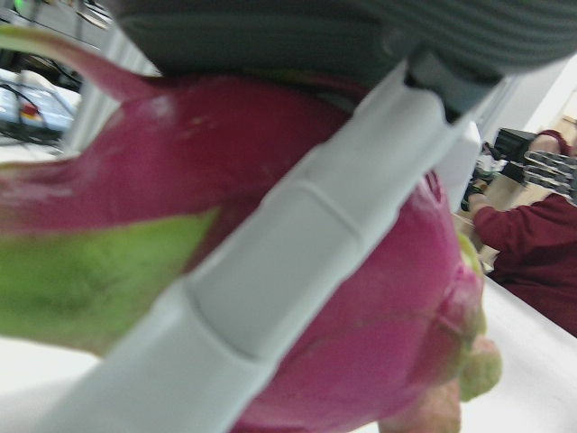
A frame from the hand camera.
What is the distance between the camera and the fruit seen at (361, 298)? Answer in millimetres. Roughly 98 mm from the viewpoint.
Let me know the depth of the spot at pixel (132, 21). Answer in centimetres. I'd estimate 9 cm.
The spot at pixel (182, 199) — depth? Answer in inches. Close to 3 in.
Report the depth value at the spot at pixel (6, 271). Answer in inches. I'd estimate 3 in.
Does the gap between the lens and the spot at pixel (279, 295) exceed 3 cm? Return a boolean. True
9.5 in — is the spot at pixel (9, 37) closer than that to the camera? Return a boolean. True
